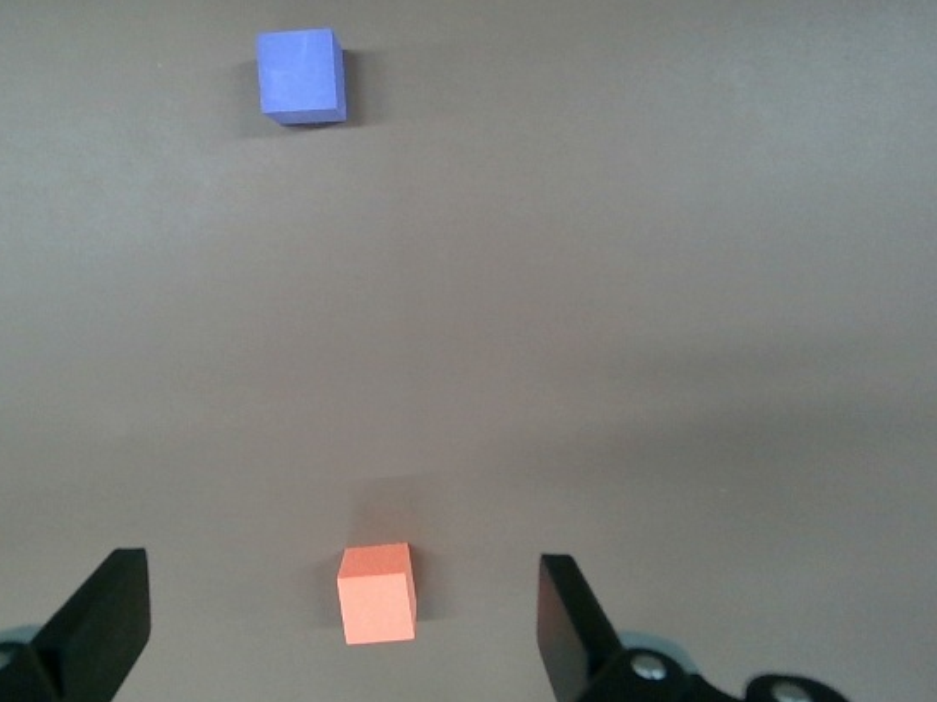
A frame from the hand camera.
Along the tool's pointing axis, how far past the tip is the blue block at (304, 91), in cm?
About 37.5 centimeters.
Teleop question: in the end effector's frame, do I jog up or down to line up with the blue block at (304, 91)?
Up.
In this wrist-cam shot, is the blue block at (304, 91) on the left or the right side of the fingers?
Left.
